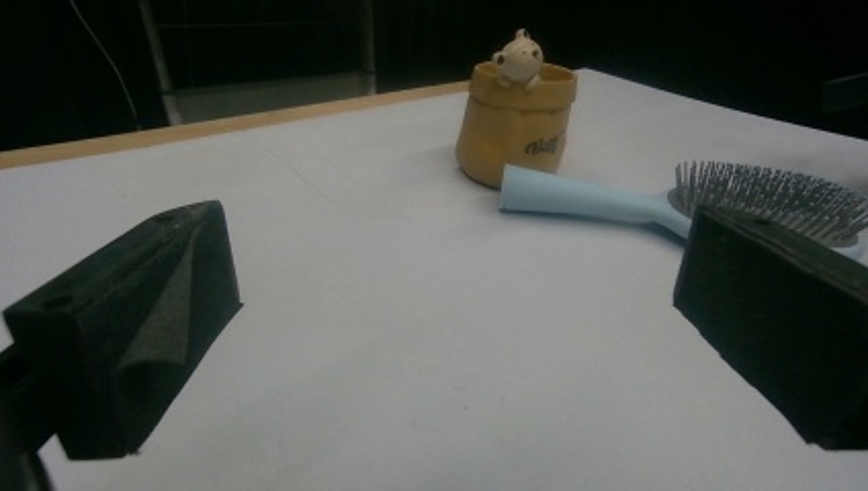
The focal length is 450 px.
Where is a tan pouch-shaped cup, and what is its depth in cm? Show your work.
Pixel: (516, 117)
Edges: (465, 114), (565, 135)
Size in the image = sqrt((565 - 465)^2 + (135 - 114)^2) = 102 px
Actual size: about 10.1 cm
Depth = focal length * actual size / size in the image = 450 * 10.1 / 102 = 44.6 cm
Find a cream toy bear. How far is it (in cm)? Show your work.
Pixel: (516, 60)
Edges: (501, 83), (538, 45)
Size in the image = sqrt((538 - 501)^2 + (83 - 45)^2) = 53 px
Actual size: about 4.5 cm
Depth = focal length * actual size / size in the image = 450 * 4.5 / 53 = 38.2 cm
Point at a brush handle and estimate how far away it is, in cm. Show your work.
Pixel: (537, 191)
Edges: (501, 186), (679, 212)
Size in the image = sqrt((679 - 501)^2 + (212 - 186)^2) = 180 px
Actual size: about 15.8 cm
Depth = focal length * actual size / size in the image = 450 * 15.8 / 180 = 39.5 cm
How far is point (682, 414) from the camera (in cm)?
24.2
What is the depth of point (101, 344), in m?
0.054
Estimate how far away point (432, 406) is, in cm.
24.0
